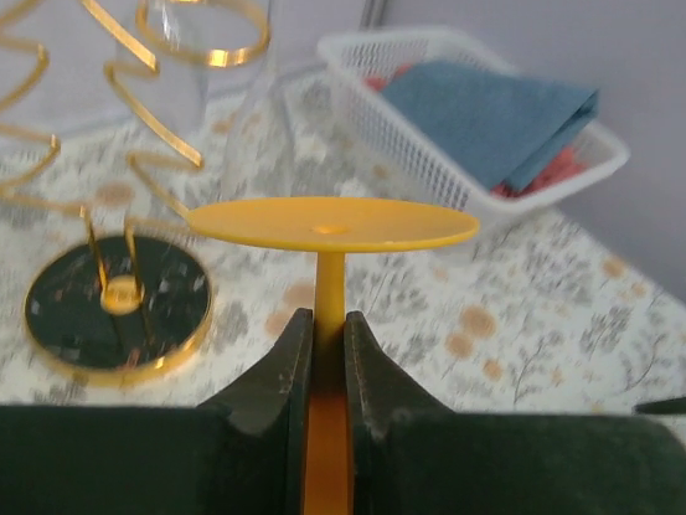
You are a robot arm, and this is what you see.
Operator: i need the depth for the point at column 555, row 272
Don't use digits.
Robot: Fifty-eight centimetres
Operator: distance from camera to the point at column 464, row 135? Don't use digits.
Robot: Sixty centimetres
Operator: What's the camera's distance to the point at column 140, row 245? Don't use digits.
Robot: Forty-six centimetres
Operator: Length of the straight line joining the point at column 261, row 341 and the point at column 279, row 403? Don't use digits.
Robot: Thirty-seven centimetres
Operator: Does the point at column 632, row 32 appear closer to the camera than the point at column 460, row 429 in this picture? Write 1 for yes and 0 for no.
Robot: 0
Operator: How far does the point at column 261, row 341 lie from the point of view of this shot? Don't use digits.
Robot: Forty-four centimetres
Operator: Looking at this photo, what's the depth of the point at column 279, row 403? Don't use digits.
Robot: Eight centimetres
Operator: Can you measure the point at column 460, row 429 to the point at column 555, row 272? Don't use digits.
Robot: Fifty-nine centimetres
